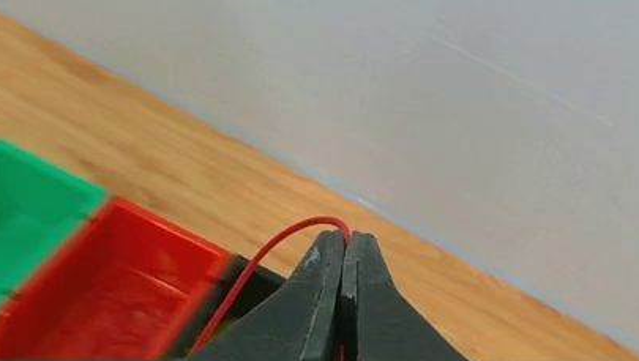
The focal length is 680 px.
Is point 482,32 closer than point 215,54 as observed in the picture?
Yes

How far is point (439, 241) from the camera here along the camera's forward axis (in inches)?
29.78

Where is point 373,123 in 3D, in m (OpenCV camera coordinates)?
(0.057, -0.059, 0.704)

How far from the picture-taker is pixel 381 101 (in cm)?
68.2

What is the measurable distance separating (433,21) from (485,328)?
31.7cm

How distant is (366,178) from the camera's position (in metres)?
0.753

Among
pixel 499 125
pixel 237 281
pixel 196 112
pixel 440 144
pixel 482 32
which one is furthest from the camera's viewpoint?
pixel 196 112

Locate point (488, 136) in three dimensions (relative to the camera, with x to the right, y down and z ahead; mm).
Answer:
(165, -43, 648)

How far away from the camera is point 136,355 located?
58.7 centimetres

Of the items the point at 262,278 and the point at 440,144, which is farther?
the point at 440,144

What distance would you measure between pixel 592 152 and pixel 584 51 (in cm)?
10.1

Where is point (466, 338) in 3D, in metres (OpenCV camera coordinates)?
(0.149, 0.159, 0.678)

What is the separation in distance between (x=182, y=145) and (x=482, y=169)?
337mm

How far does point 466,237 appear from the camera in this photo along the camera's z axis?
734 mm

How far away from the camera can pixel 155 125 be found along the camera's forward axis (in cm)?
79.7

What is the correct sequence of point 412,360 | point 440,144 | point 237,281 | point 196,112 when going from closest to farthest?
point 412,360 < point 237,281 < point 440,144 < point 196,112

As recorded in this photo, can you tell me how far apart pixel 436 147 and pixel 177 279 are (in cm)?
28.2

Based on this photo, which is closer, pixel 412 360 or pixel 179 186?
pixel 412 360

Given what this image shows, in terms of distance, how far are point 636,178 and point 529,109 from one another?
11.7 cm

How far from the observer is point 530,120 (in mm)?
616

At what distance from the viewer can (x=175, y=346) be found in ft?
1.719

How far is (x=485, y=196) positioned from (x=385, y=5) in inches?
8.69

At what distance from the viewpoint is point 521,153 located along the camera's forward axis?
64.2cm
